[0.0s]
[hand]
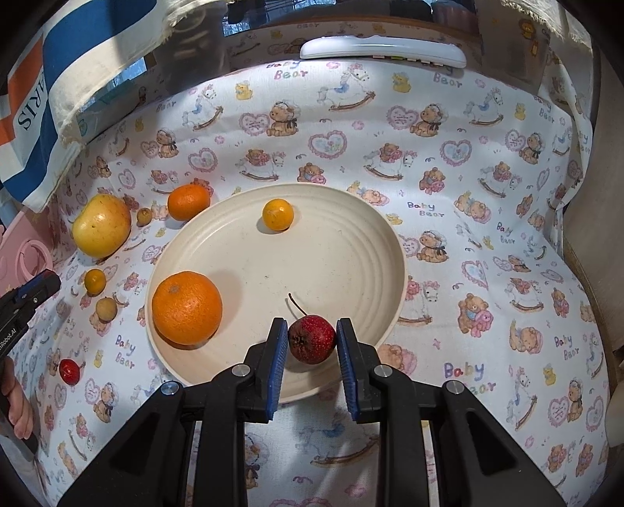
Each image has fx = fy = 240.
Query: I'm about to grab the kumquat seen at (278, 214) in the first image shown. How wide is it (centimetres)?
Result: 2.9
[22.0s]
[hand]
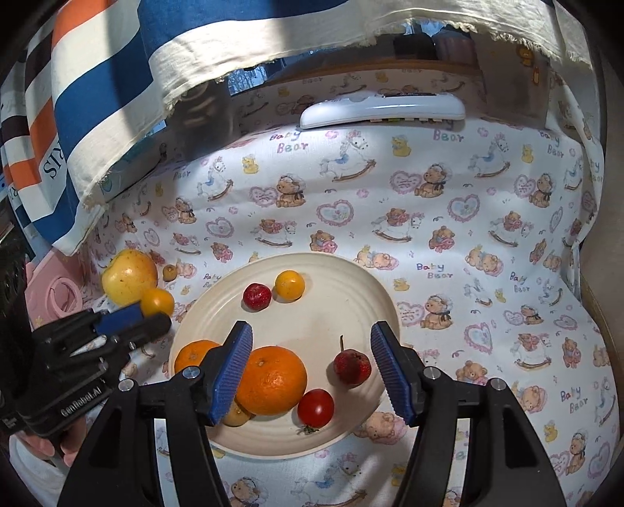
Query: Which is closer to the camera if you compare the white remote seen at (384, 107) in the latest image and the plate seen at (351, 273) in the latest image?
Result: white remote
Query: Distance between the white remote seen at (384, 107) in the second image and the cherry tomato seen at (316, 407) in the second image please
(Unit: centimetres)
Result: 21.4
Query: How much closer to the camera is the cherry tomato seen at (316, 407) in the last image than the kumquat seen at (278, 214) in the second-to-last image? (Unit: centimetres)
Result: 7.2
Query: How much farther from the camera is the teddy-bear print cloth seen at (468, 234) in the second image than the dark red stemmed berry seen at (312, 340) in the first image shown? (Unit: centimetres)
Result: 10.4
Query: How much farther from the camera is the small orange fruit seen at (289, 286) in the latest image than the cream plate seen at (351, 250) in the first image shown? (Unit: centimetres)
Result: 3.0
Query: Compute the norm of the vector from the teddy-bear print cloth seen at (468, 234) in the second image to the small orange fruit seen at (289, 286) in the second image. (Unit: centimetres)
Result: 19.3
